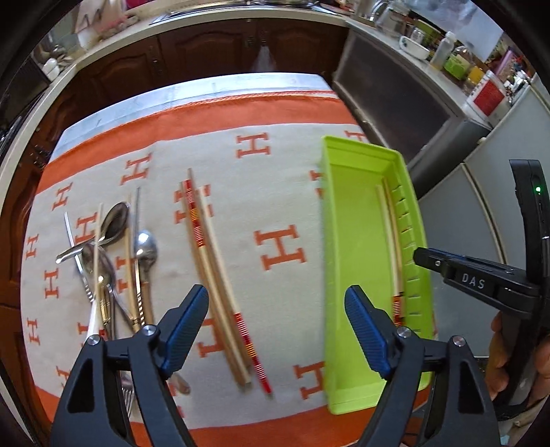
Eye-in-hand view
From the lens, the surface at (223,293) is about 202 mm away.
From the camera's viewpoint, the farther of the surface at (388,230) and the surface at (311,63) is the surface at (311,63).
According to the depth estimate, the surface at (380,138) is 616 mm from the camera.
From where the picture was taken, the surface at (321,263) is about 224 mm away.
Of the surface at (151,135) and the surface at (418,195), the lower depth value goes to the surface at (151,135).
